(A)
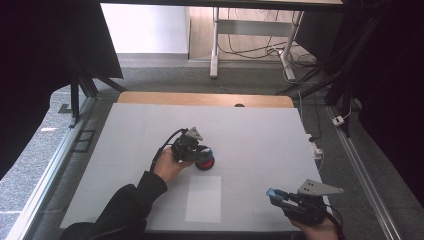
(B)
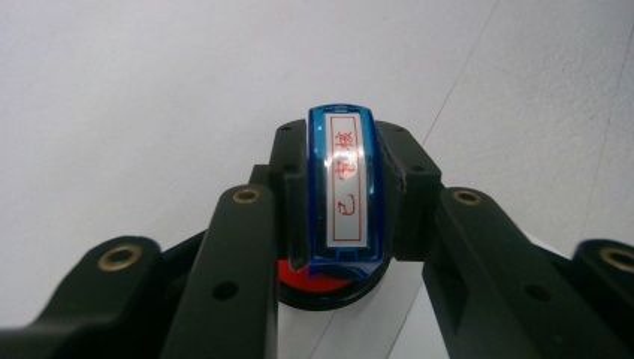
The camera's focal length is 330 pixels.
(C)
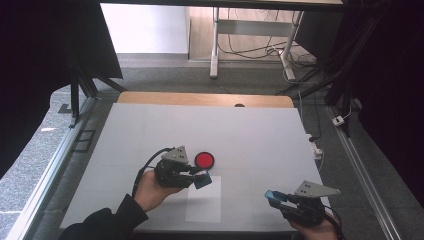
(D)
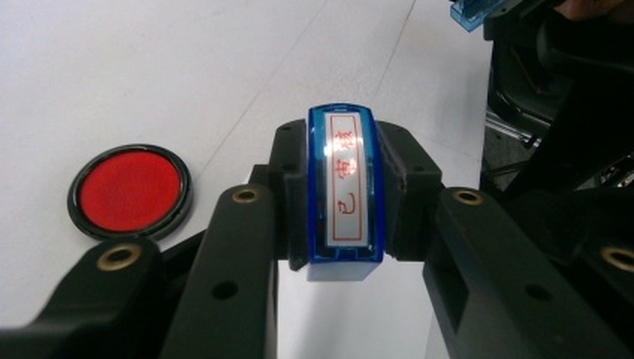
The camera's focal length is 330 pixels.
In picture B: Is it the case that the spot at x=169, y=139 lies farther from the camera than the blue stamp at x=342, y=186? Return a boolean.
True

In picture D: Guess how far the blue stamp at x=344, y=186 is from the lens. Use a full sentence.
The blue stamp at x=344, y=186 is at a depth of 9.3 centimeters.

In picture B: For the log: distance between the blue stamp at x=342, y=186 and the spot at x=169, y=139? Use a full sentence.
The vector from the blue stamp at x=342, y=186 to the spot at x=169, y=139 has a length of 11.0 centimeters.

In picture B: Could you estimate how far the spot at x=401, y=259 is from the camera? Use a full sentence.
The range from the camera to the spot at x=401, y=259 is 9.3 centimeters.

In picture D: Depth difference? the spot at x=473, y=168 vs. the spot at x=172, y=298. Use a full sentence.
Compared with the spot at x=172, y=298, the spot at x=473, y=168 is farther from the lens by 21.1 centimeters.

